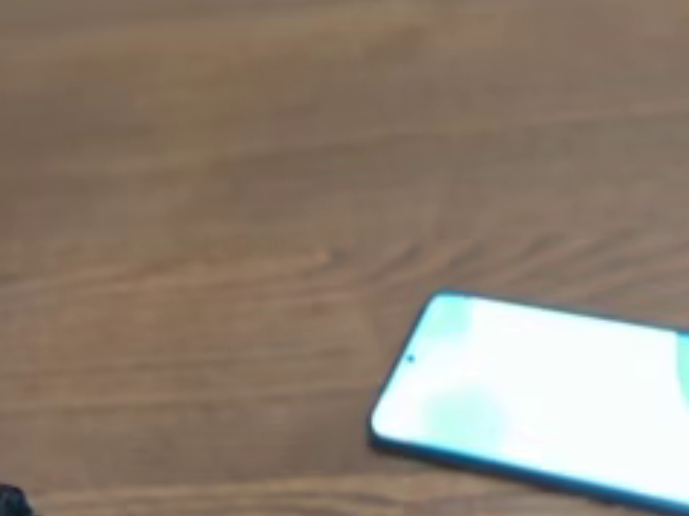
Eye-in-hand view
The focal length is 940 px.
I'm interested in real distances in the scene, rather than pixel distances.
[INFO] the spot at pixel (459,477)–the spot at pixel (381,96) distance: 258 millimeters.
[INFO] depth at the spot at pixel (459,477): 327 millimeters.
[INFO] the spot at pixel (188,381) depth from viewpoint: 389 millimeters.
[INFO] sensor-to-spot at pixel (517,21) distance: 563 millimeters.
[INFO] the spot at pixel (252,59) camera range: 580 millimeters.
